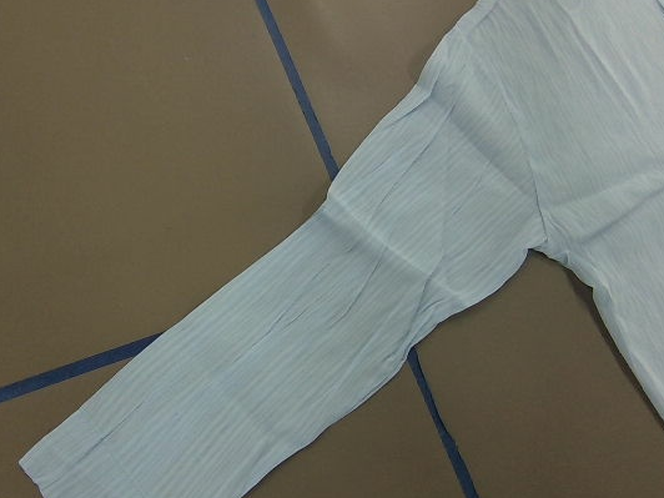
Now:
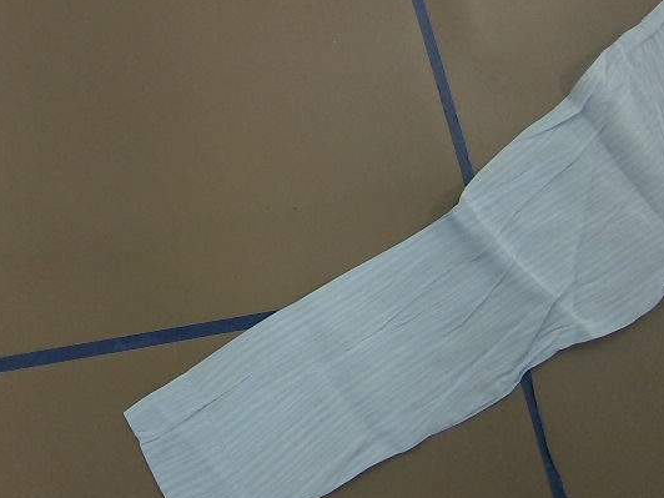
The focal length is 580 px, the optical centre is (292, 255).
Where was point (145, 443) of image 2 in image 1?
[45, 488]
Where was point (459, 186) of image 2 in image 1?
[326, 183]
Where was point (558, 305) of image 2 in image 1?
[432, 281]
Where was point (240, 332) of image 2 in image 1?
[128, 360]
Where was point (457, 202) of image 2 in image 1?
[325, 199]
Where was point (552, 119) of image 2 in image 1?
[405, 106]
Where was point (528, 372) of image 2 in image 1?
[413, 349]
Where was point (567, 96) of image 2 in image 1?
[416, 83]
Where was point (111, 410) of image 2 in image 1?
[5, 461]
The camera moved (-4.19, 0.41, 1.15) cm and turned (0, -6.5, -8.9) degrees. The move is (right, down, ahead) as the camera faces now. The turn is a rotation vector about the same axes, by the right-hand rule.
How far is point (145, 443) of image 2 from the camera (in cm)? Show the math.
In image 1: (45, 488)
Lens distortion: small
With the camera's turn undone = (45, 488) rotated by (0, 6.5, 8.9) degrees = (88, 444)
Shift in x = 88 - 145 = -57 px
Pixels from centre = 88 - 292 = -204 px
Depth = (focal length * move right - pixels from centre * move ahead) / shift = (580 * (-4.19) - (-204) * 1.15) / (-57) = (-2430.2 - (-234.6)) / (-57) = -2195.6 / (-57) = 38.5 cm
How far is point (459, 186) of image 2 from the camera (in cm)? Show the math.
In image 1: (326, 183)
Lens distortion: small
With the camera's turn undone = (326, 183) rotated by (0, 6.5, 8.9) degrees = (403, 193)
Shift in x = 403 - 459 = -56 px
Pixels from centre = 403 - 292 = 111 px
Depth = (focal length * move right - pixels from centre * move ahead) / shift = (580 * (-4.19) - 111 * 1.15) / (-56) = (-2430.2 - 127.65) / (-56) = -2557.85 / (-56) = 45.7 cm
